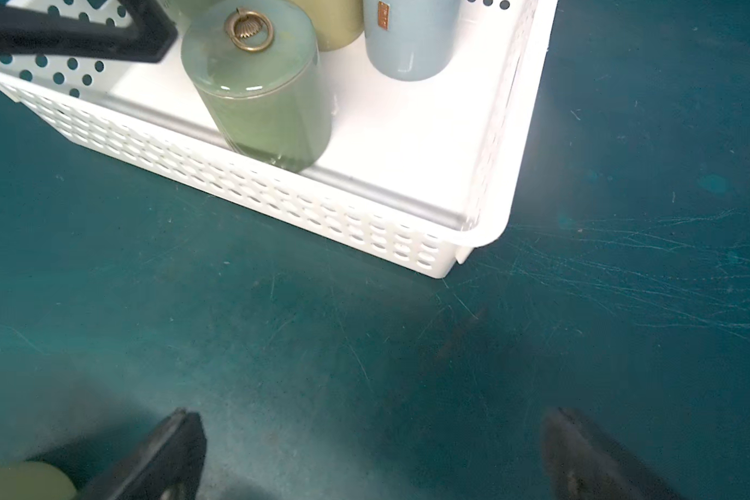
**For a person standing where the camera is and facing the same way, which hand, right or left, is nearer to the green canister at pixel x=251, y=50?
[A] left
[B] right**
A

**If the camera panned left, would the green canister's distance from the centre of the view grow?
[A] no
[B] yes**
A

